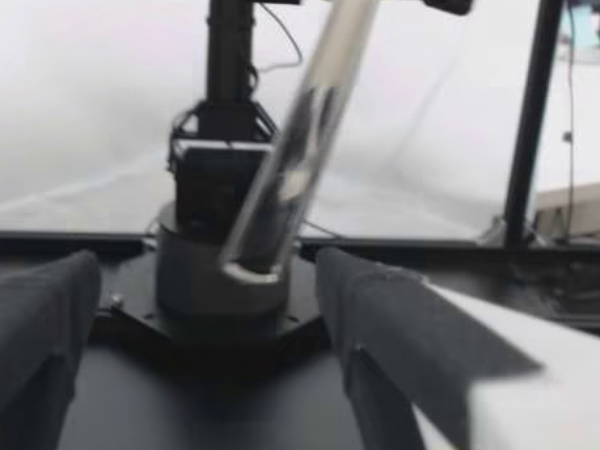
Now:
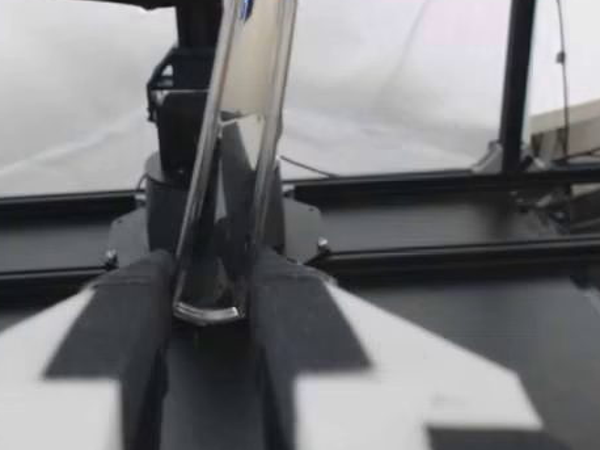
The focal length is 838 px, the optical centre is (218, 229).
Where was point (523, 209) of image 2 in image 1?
[521, 283]
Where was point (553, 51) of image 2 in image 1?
[561, 130]
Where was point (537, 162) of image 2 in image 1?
[539, 239]
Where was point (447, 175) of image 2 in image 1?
[450, 245]
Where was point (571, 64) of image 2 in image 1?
[578, 145]
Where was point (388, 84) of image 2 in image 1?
[398, 151]
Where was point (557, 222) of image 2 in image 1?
[555, 299]
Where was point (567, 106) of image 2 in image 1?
[572, 186]
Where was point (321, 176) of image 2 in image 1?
[328, 236]
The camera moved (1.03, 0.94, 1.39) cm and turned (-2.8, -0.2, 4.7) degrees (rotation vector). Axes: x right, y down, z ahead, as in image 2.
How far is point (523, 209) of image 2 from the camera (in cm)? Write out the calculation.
In image 1: (521, 283)
Lens distortion: small
With the camera's turn undone = (521, 283) rotated by (2.8, 0.2, -4.7) degrees = (526, 217)
Parallax in y = 217 - 209 = 8 px, too small to triangulate
Depth ≈ 81.3 cm
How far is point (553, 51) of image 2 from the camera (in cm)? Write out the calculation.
In image 1: (561, 130)
Lens distortion: small
With the camera's turn undone = (561, 130) rotated by (2.8, 0.2, -4.7) degrees = (556, 60)
Parallax in y = 60 - 51 = 9 px, too small to triangulate
Depth ≈ 115.7 cm
